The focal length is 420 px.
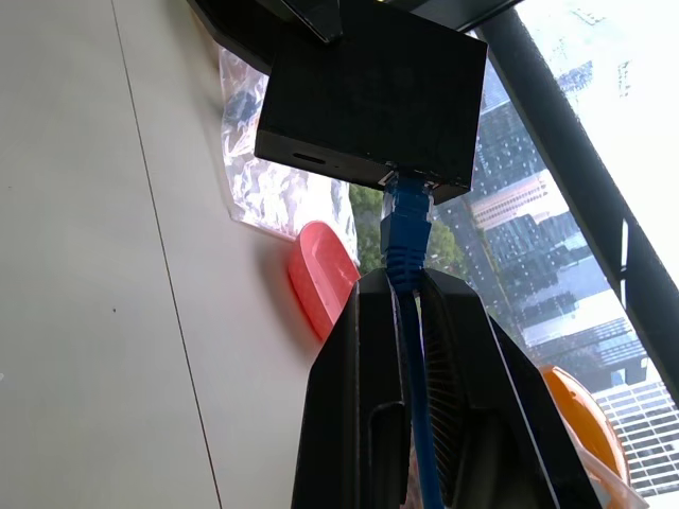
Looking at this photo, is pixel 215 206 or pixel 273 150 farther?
pixel 215 206

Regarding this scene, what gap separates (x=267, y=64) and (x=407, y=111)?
0.042 meters

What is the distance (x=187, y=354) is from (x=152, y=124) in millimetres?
208

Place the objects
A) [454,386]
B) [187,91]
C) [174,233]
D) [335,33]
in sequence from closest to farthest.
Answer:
[454,386] < [335,33] < [174,233] < [187,91]

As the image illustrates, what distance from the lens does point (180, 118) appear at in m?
0.406

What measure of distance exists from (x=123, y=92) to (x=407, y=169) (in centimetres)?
32.0

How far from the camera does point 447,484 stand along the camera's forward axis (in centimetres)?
6.8

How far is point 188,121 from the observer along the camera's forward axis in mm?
416

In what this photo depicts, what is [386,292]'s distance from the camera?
0.266ft

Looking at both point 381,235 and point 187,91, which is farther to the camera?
point 187,91

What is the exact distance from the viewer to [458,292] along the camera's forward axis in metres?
0.079

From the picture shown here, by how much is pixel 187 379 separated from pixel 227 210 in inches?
7.76

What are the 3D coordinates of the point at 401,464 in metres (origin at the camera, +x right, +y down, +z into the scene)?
(0.010, 0.031, 0.061)

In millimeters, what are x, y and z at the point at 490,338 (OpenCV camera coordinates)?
(26, 14, 68)

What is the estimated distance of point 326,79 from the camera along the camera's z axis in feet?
0.374

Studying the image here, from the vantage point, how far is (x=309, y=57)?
0.114 m

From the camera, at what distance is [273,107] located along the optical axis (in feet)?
0.364

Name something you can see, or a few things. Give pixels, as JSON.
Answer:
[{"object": "blue cable", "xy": [406, 240]}]
